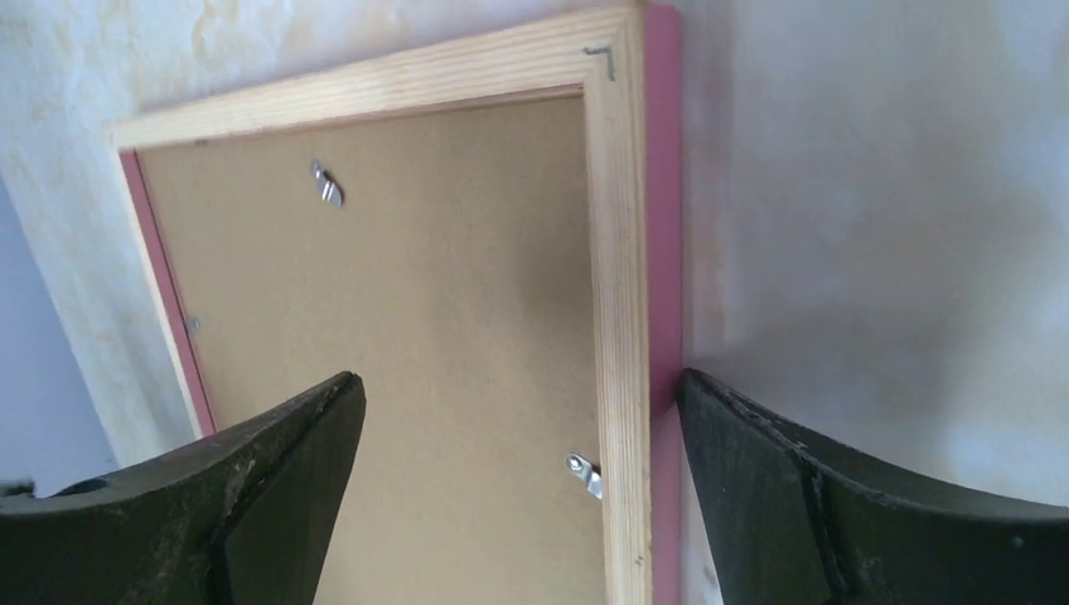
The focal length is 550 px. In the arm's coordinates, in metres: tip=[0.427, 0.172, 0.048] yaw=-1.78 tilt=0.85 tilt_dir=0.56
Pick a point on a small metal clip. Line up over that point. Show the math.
Small metal clip: pixel (328, 188)
Going straight down, the gripper lands at: (565, 357)
Error right in the image ≈ -0.114 m
Error up in the image ≈ 0.044 m
Image right, in the arm's axes = (cos(yaw), sin(yaw)) = (cos(-1.78), sin(-1.78)) = (-0.208, -0.978)
Image up, in the arm's axes = (-sin(yaw), cos(yaw)) = (0.978, -0.208)
Move = error right * image right + error up * image up = -0.114 * (-0.208, -0.978) + 0.044 * (0.978, -0.208) = (0.067, 0.102) m
Target = tip + move = (0.427, 0.172) + (0.067, 0.102) = (0.494, 0.274) m
Length of the move = sqrt(0.067^2 + 0.102^2) = 0.122 m
Lined up to begin with (within 0.02 m)? 0.122 >= 0.02, so no
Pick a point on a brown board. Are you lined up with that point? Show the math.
Brown board: pixel (417, 286)
Going straight down, the gripper lands at: (565, 357)
Error right in the image ≈ -0.066 m
Error up in the image ≈ 0.011 m
Image right, in the arm's axes = (cos(yaw), sin(yaw)) = (cos(-1.78), sin(-1.78)) = (-0.208, -0.978)
Image up, in the arm's axes = (-sin(yaw), cos(yaw)) = (0.978, -0.208)
Move = error right * image right + error up * image up = -0.066 * (-0.208, -0.978) + 0.011 * (0.978, -0.208) = (0.024, 0.062) m
Target = tip + move = (0.427, 0.172) + (0.024, 0.062) = (0.451, 0.234) m
Length of the move = sqrt(0.024^2 + 0.062^2) = 0.066 m
Lined up (within 0.02 m)? 0.066 >= 0.02, so no
